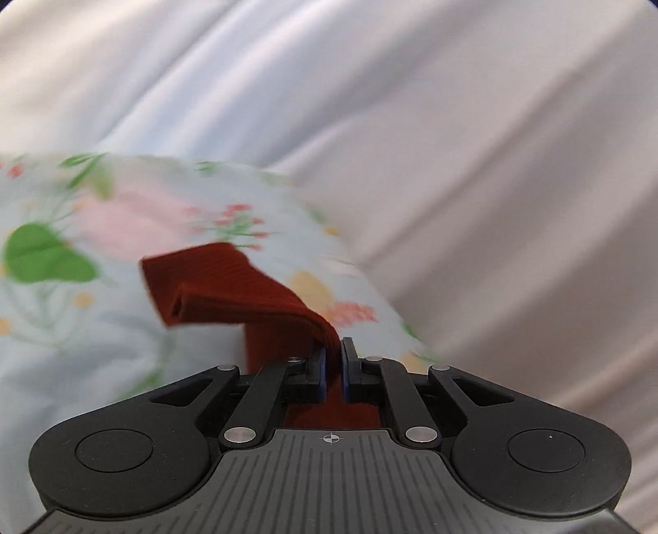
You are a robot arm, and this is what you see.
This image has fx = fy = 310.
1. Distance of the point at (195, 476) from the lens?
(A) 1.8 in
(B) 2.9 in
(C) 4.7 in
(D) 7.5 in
(A) 1.8 in
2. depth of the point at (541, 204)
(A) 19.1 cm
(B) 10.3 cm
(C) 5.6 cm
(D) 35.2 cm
(D) 35.2 cm
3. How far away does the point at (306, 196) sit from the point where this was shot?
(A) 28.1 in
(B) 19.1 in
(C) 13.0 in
(B) 19.1 in
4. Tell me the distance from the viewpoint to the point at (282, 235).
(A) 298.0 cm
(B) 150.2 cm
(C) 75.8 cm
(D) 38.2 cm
(D) 38.2 cm
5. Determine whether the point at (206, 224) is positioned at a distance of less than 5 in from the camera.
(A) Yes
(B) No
(B) No
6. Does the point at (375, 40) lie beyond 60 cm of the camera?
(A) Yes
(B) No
(B) No
